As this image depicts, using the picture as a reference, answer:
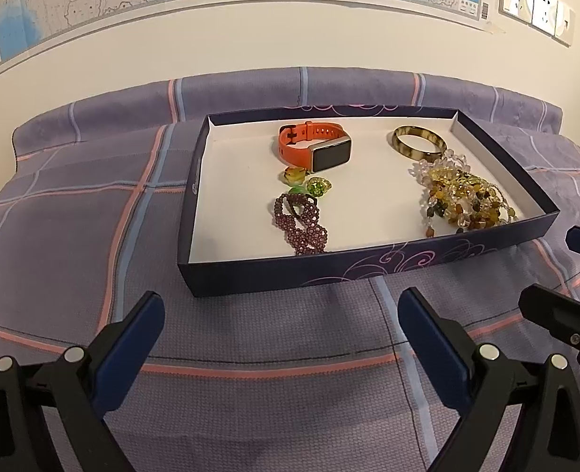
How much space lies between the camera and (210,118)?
0.265 meters

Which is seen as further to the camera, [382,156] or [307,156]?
[382,156]

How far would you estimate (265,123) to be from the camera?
0.908 ft

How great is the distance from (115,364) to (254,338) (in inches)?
3.50

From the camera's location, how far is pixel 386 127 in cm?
29.4

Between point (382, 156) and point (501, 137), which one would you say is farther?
point (501, 137)

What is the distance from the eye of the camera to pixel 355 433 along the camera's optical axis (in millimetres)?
113

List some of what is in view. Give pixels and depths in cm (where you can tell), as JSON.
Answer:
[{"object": "watch", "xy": [316, 146], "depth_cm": 22.6}, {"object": "tray", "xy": [373, 269], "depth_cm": 16.7}, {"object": "bangle", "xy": [418, 141]}, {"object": "beaded bracelet", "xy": [302, 222]}, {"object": "bed", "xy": [42, 245], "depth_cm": 17.6}]

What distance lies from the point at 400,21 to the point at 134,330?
433 millimetres

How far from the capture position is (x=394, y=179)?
239mm

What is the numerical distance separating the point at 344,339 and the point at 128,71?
40.1 cm

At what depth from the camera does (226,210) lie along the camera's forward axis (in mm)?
211

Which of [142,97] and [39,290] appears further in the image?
[142,97]

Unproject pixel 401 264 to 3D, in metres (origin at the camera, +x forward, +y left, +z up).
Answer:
(0.169, -0.068, -0.018)

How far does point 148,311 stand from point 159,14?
36.0cm

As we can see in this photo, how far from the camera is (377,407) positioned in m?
0.121

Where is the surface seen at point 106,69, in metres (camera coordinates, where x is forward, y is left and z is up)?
(0.292, 0.254, 0.224)

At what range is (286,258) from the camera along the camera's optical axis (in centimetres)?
14.6
